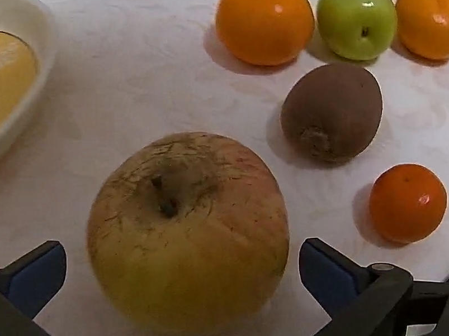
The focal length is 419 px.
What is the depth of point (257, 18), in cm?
22.5
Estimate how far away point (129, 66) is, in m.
0.258
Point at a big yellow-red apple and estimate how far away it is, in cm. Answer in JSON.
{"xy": [187, 234], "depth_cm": 11.7}
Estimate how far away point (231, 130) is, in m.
0.222
